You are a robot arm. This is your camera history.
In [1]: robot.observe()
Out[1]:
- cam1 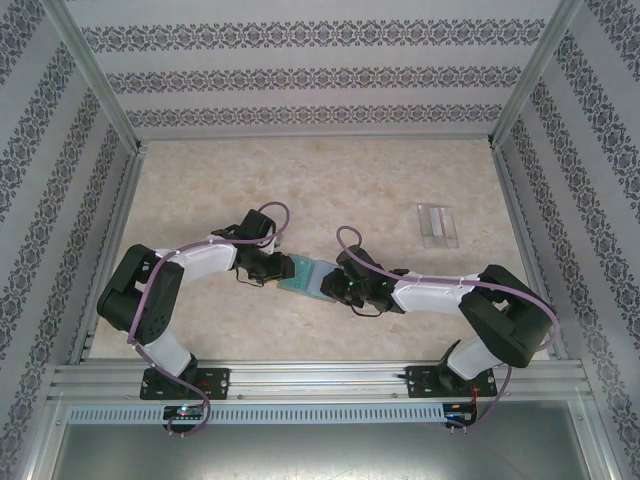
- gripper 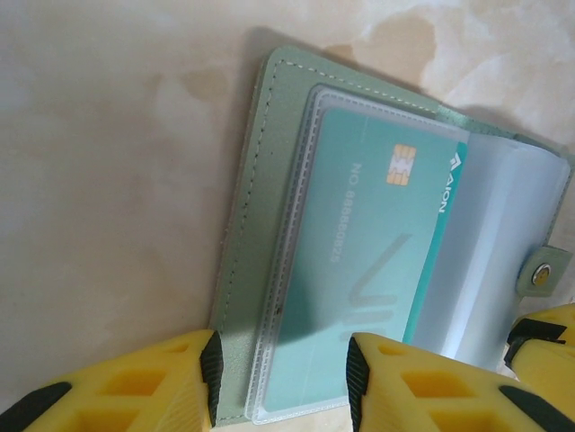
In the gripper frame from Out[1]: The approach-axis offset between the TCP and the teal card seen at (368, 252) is 19 millimeters.
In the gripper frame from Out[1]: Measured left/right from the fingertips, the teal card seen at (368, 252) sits 24 millimeters to the right.
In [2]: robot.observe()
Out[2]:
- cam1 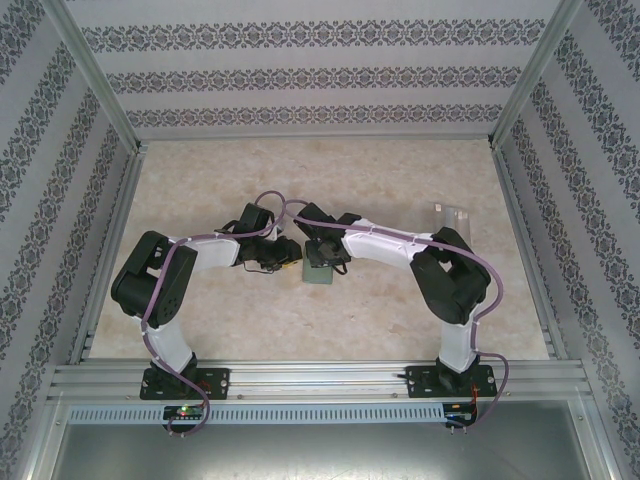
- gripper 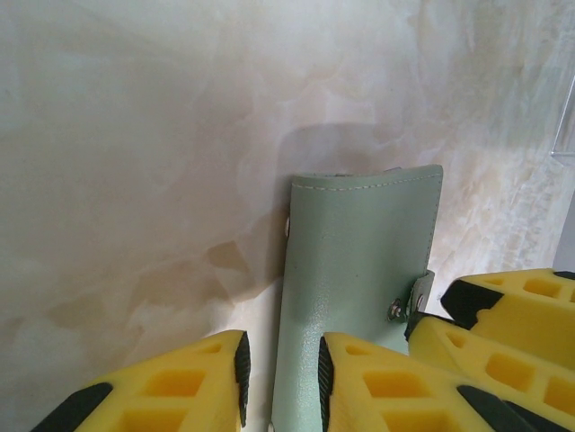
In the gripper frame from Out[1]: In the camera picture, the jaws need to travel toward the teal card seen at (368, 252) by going up.
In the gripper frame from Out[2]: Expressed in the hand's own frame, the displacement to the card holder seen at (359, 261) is 23 millimeters to the right, 12 millimeters up and 23 millimeters forward.
